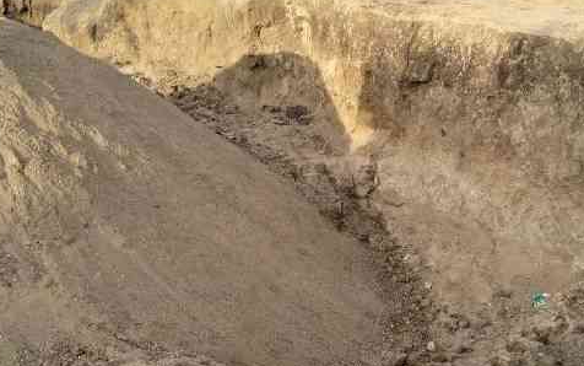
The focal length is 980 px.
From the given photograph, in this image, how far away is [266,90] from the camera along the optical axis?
770 cm

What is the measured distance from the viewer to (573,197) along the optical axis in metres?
5.62

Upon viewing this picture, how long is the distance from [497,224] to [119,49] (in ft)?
14.6

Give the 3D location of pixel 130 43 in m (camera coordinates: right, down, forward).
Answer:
(-1.44, -1.25, 8.94)

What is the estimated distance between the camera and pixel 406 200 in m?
6.27

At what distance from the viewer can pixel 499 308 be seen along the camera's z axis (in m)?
5.40

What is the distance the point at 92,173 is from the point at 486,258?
7.55ft

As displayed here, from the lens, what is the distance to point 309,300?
5.26 metres

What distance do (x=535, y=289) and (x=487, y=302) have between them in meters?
0.28

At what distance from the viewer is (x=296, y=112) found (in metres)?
7.33

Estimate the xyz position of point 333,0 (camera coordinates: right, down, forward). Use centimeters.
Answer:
(30, -132, 710)

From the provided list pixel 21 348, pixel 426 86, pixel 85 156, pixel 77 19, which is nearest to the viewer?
pixel 21 348

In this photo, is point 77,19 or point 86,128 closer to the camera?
point 86,128

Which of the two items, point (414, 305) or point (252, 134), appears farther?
point (252, 134)

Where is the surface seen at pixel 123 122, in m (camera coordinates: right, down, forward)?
(-0.96, -0.35, 5.69)

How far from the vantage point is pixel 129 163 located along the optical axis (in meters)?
5.36

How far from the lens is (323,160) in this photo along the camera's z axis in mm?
6784

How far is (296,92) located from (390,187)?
1423mm

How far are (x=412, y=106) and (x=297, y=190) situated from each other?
3.09ft

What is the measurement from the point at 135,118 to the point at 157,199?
78 centimetres

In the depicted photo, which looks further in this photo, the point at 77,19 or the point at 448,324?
the point at 77,19

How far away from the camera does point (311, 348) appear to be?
4.92 meters

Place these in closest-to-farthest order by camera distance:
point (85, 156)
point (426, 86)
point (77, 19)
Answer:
point (85, 156) < point (426, 86) < point (77, 19)
